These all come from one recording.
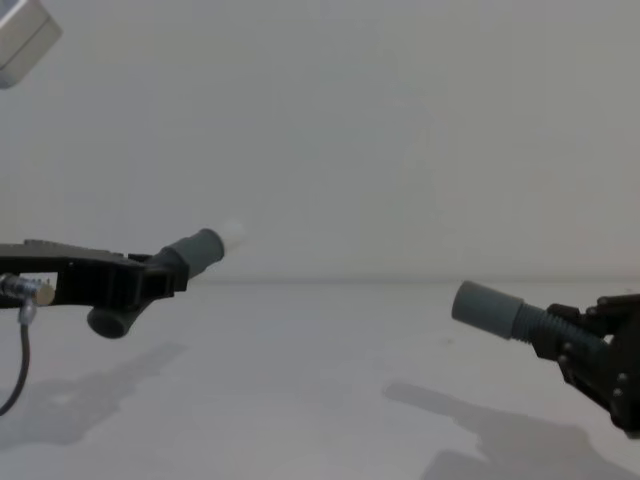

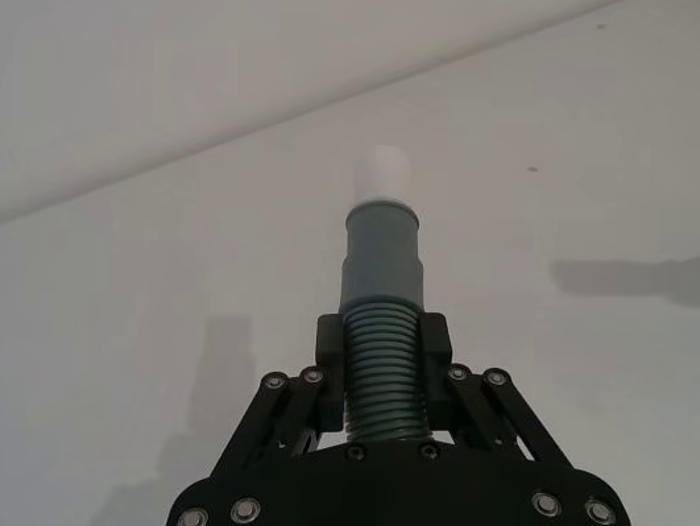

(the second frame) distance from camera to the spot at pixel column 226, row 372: 0.288 m
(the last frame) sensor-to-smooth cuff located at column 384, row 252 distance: 0.170 m
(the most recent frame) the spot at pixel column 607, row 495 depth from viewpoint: 0.103 m
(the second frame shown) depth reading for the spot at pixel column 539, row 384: 0.292 m
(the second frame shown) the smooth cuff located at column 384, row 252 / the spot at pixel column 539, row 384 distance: 0.172 m
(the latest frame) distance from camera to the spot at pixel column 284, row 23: 0.480 m
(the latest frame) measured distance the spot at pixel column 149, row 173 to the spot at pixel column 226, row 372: 0.223 m
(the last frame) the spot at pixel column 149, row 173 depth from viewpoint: 0.436 m
